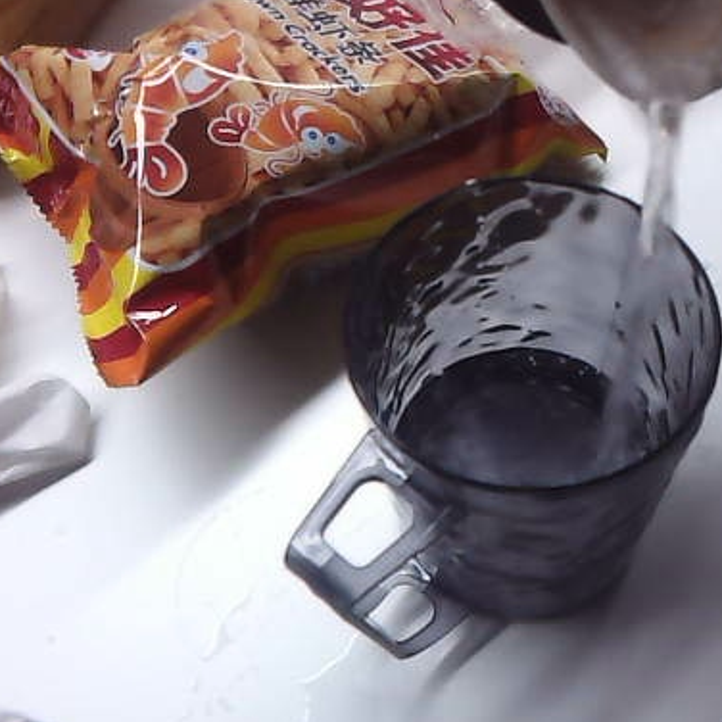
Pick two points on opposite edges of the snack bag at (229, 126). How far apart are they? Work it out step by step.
Physical span ≈ 16.1 cm
Endpoints: (46, 216), (477, 6)
Span in the image = √((477 − 46)² + (216 − 6)²) = 479 px
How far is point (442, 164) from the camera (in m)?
0.280
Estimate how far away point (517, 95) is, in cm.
28.7
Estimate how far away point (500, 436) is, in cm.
25.5
